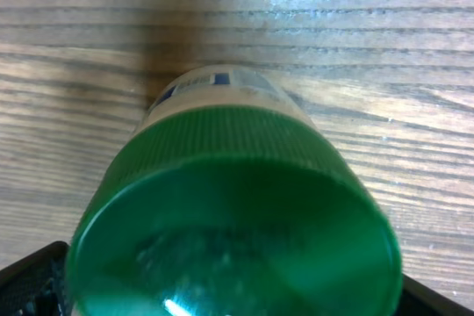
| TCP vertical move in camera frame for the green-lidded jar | up |
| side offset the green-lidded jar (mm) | right 6 |
